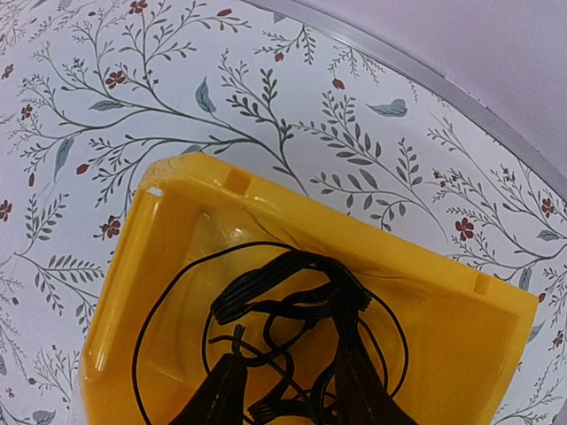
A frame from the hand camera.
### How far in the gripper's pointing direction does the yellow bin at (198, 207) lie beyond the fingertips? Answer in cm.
8.2 cm forward.

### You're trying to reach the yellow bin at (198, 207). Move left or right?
Left!

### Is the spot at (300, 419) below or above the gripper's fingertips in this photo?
Below.

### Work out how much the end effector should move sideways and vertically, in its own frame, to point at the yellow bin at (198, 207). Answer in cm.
4.8 cm left; 2.1 cm up.

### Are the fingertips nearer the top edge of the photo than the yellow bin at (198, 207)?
No.

